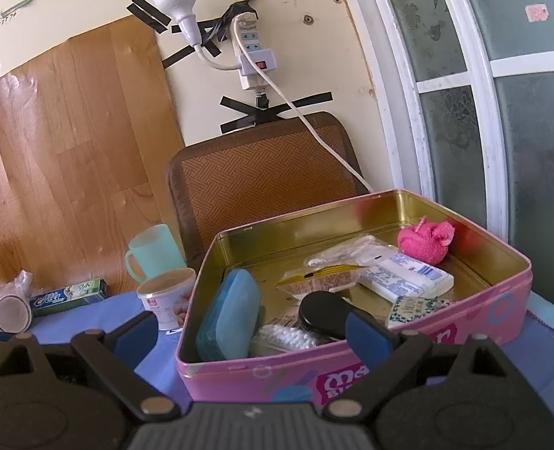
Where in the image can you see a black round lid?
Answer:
(324,311)
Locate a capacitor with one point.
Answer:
Not in view.
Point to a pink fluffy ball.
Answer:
(426,243)
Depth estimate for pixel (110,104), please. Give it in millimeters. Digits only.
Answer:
536
